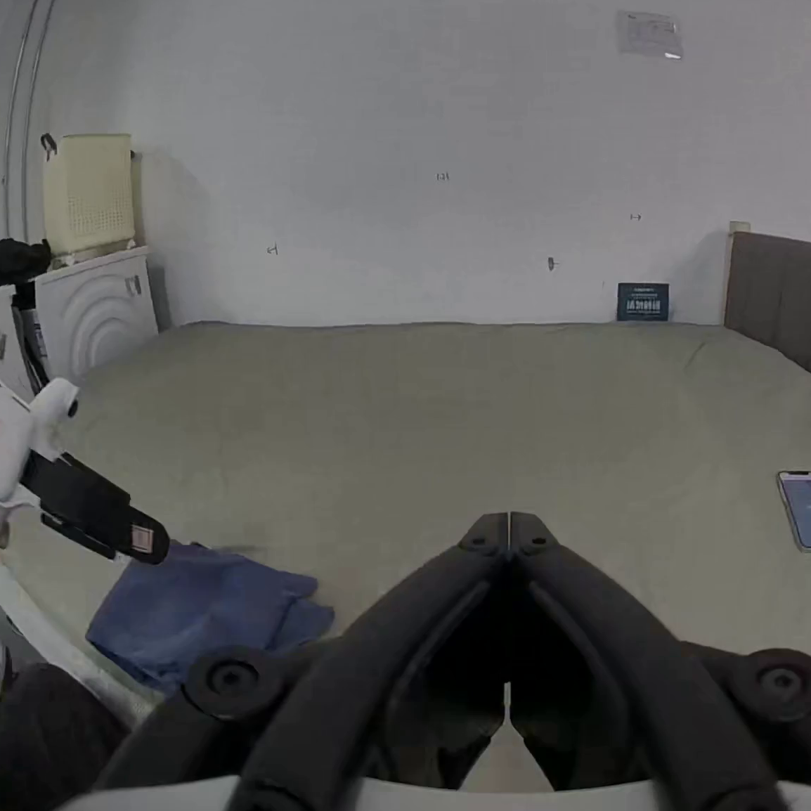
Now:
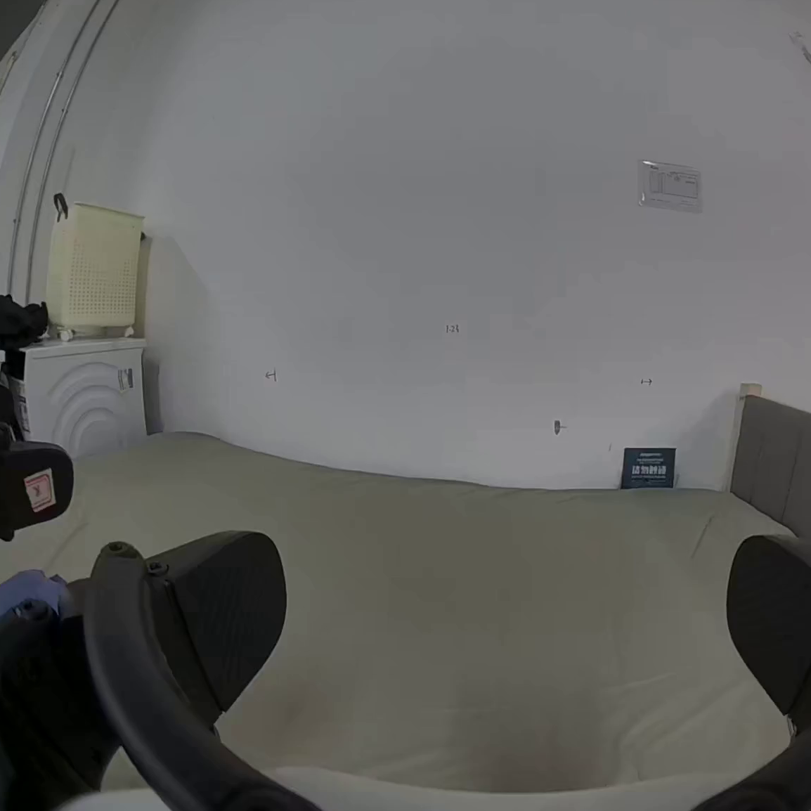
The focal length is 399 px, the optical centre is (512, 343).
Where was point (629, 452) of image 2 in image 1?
[623, 288]
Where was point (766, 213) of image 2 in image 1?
[748, 62]
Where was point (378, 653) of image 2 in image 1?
[382, 450]
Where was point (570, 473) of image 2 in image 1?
[566, 309]
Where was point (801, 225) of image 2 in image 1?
[786, 77]
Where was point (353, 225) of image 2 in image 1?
[337, 95]
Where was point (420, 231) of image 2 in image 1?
[404, 91]
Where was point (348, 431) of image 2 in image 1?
[351, 290]
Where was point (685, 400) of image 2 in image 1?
[674, 237]
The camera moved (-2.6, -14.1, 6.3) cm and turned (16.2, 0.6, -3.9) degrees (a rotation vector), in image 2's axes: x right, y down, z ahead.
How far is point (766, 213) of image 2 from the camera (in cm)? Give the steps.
Match in image 1: (748, 62)
Lens distortion: too large to triangulate
Depth by eye ≈ 115.2 cm
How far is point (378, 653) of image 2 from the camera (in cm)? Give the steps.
Match in image 1: (382, 450)
Lens distortion: too large to triangulate
Depth by eye ≈ 43.1 cm
